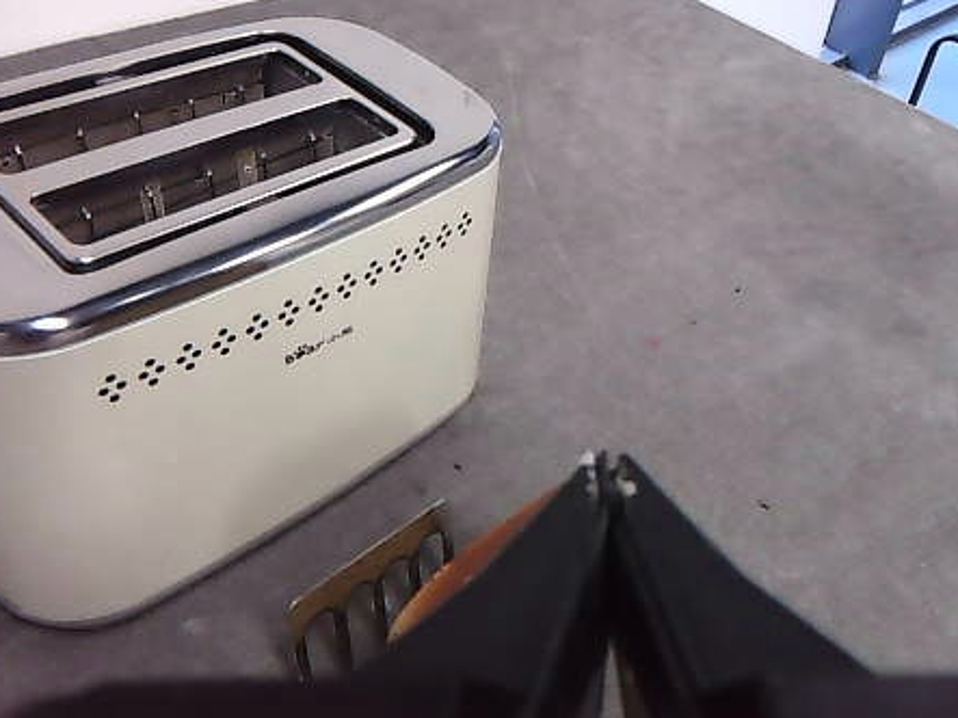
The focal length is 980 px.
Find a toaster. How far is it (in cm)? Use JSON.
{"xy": [206, 314], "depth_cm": 34.2}
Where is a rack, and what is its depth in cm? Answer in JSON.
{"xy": [366, 584], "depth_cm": 42.1}
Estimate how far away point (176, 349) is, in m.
0.340
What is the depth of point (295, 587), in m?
0.447
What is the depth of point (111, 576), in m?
0.384
